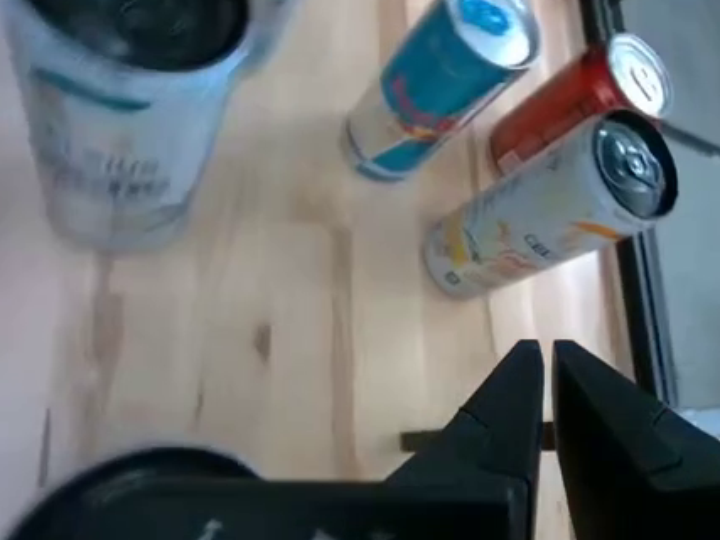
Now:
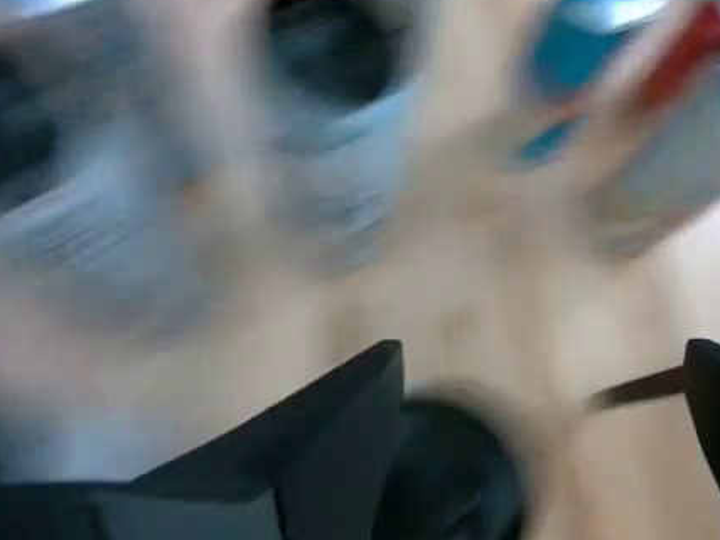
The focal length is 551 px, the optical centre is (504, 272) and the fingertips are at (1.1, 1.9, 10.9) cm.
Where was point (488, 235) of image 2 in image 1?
[317, 240]
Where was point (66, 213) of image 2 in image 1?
out of view
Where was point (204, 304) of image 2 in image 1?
out of view
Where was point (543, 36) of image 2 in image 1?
[410, 51]
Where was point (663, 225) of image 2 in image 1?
[501, 273]
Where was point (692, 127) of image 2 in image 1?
[548, 182]
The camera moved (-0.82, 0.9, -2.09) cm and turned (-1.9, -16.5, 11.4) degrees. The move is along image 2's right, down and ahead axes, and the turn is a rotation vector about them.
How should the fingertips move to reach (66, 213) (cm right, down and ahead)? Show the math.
Same point in image 1: out of view, so can't triangulate
Depth ≈ 15.0 cm
Right of the camera ≈ -12.1 cm
Down from the camera ≈ -1.6 cm
From the fingertips = (right, down, depth) - fingertips = (-12.1, -1.6, 15.0) - (1.1, 1.9, 10.9) = (-13.2, -3.5, 4.1) cm
Between the fingers? no
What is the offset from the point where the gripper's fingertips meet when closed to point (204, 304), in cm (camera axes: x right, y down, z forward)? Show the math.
Same point in image 1: out of view, so can't triangulate
Depth ≈ 26.3 cm
Right of the camera = (x - centre x) · depth / focal length = (204 - 504) · 26.3 / 551 = -14.3 cm
Down from the camera = (y - centre y) · depth / focal length = (304 - 272) · 26.3 / 551 = 1.5 cm
From the fingertips = (right, down, depth) - fingertips = (-14.3, 1.5, 26.3) - (1.1, 1.9, 10.9) = (-15.4, -0.4, 15.4) cm
Between the fingers? no
